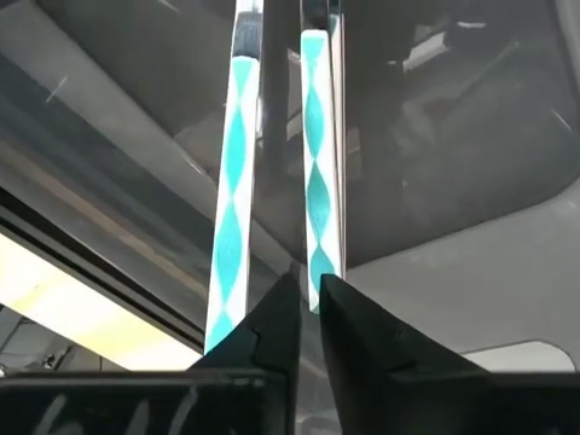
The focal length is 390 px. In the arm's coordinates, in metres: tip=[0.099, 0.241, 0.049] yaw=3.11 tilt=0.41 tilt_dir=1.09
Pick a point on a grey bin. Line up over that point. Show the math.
Grey bin: at (464, 145)
Going straight down, the gripper lands at: (327, 177)
Error right in the picture ≈ 0.045 m
Error up in the picture ≈ 0.017 m
Picture right, in the arm's axes = (cos(yaw), sin(yaw)) = (cos(3.11), sin(3.11)) = (-1.000, 0.032)
Picture up, in the arm's axes = (-sin(yaw), cos(yaw)) = (-0.032, -1.000)
Move = error right × picture right + error up × picture up = 0.045 × (-1.000, 0.032) + 0.017 × (-0.032, -1.000) = (-0.046, -0.016) m
New position = tip + move = (0.099, 0.241) + (-0.046, -0.016) = (0.053, 0.225) m
Distance to move = √((-0.046)² + (-0.016)²) = 0.049 m
Already lined up (within 0.02 m)? 0.049 ≥ 0.02, so no
